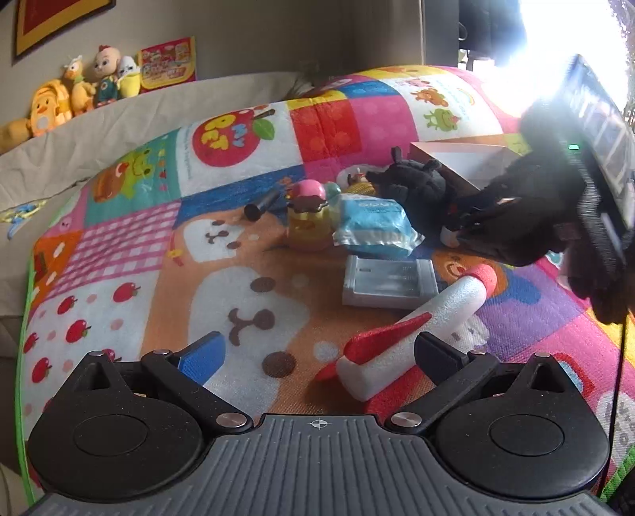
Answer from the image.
<question>Find the distance between the colourful play mat located at column 238, row 278 and the camera. (Unit: millimeters)</question>
<answer>268</answer>
<question>Find the distance between the bottle located at column 448, row 236 and the camera. (Unit: millimeters)</question>
<answer>297</answer>
<question>Find the distance between the spot at column 409, row 309 and the camera. (Unit: millimeters)</question>
<answer>229</answer>
<question>Find the distance between the spot at column 375, row 28 and the camera. (Unit: millimeters)</question>
<answer>732</answer>
<question>Find the distance between the spot at column 282, row 343 and the camera. (Unit: millimeters)</question>
<answer>206</answer>
<question>Find the distance between the spot at column 288, row 334 and the camera. (Unit: millimeters)</question>
<answer>213</answer>
<question>is the spot at column 345, row 12 closer than 650 mm to the camera
(yes/no)</question>
<answer>no</answer>
